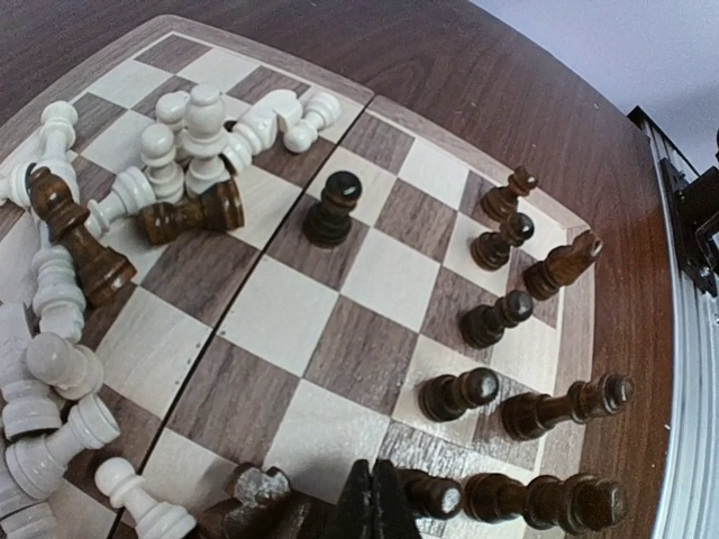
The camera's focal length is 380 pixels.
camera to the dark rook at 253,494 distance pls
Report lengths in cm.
8 cm.
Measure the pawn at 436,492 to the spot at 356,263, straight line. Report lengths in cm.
8 cm.
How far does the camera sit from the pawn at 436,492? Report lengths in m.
0.08 m.
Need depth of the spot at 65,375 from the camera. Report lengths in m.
0.07 m.
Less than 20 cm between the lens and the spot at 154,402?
Yes.
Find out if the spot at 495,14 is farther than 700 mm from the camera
No.
